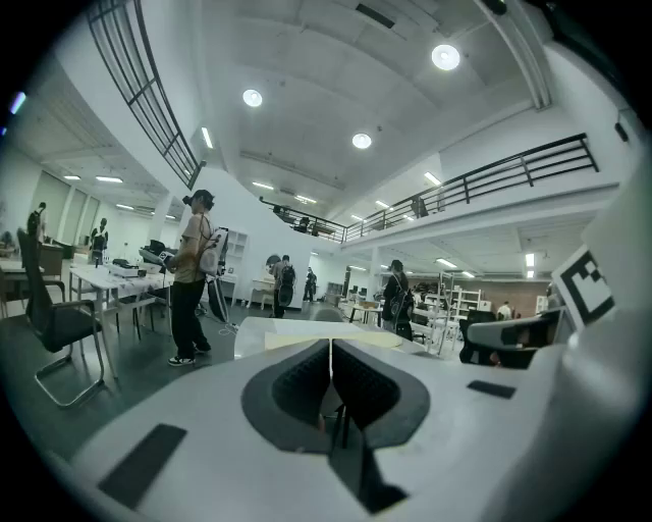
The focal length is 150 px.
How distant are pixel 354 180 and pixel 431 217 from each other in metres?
5.11

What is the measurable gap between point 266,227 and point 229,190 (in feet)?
5.32

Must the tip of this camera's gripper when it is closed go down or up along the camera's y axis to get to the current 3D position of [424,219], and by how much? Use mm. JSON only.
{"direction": "up", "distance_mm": 1007}

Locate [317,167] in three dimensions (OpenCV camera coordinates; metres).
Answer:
(-0.575, -4.440, 6.544)

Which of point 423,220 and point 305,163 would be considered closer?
point 423,220

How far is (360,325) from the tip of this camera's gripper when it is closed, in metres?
1.38

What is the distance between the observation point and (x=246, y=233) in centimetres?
392.1

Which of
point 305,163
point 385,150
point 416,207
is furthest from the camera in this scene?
point 305,163

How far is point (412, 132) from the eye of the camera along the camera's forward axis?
3479 millimetres

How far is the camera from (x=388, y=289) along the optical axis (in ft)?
7.32

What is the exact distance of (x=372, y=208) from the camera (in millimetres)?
8057

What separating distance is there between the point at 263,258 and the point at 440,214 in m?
4.53

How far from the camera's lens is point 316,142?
16.677 feet

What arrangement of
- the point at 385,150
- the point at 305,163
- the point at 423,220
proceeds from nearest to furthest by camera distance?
the point at 423,220
the point at 385,150
the point at 305,163

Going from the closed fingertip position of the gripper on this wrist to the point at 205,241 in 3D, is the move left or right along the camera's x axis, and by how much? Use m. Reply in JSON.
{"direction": "left", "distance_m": 1.122}

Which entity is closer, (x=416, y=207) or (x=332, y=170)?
(x=416, y=207)

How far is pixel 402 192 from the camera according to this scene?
613.3 centimetres

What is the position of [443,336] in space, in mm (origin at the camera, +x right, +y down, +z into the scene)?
(2497, 1638, 2730)

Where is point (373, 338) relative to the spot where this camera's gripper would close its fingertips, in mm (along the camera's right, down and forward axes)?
(301, 490, 895)

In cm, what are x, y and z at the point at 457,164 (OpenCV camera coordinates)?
(304.1, -232.2, 265.0)

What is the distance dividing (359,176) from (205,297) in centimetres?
732.6

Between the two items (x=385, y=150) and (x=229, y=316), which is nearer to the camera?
(x=229, y=316)

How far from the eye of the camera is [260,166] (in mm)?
6826

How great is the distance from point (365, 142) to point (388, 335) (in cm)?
472.8

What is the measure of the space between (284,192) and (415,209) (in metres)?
7.40

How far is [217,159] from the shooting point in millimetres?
5362

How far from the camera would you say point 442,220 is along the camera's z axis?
2.66 m
